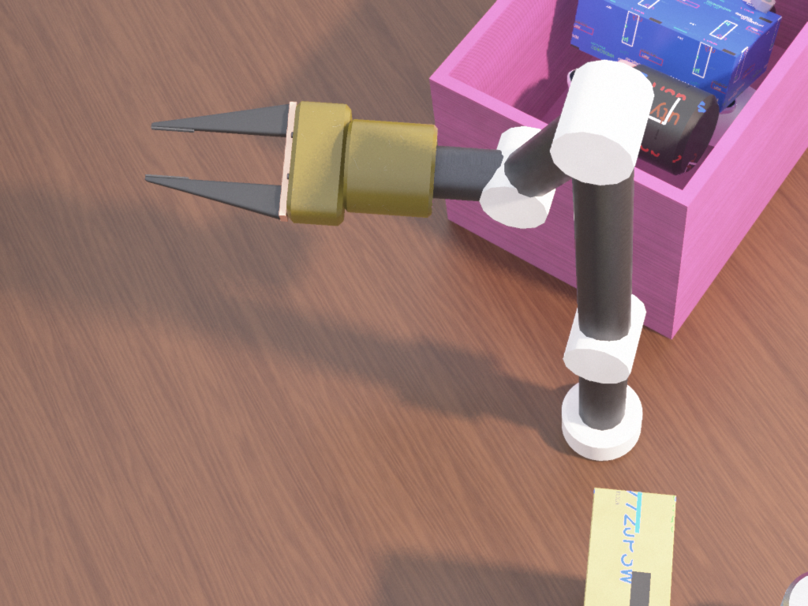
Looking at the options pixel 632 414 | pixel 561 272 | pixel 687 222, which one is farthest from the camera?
pixel 561 272

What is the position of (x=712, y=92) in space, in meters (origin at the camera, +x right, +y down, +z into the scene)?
(0.285, -0.194, 1.292)

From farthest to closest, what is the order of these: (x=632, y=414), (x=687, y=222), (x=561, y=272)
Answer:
(x=561, y=272) → (x=632, y=414) → (x=687, y=222)

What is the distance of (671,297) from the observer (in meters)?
1.27

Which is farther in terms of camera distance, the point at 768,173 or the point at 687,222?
the point at 768,173

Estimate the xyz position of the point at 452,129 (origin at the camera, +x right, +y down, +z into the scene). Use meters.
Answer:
(0.044, -0.159, 1.281)

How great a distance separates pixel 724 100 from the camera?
50.81 inches

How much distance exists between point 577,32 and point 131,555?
64.7cm

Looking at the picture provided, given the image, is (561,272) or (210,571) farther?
(561,272)

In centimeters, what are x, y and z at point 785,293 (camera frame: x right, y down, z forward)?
(36.5, -0.9, 134.1)

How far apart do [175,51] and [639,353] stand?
2.096 feet

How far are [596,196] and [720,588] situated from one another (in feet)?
1.41

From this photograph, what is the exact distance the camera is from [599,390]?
3.881 ft

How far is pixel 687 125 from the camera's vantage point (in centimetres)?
123.3

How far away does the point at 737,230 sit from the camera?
1.34m

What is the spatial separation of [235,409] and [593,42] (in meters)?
0.49

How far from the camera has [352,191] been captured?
42.56 inches

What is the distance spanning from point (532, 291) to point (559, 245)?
0.07 meters

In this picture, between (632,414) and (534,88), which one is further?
(534,88)

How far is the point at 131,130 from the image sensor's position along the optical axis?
5.016 feet

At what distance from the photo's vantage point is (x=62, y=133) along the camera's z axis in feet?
5.04

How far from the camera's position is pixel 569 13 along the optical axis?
1.40 metres

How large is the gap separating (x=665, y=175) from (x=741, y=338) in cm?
19.8
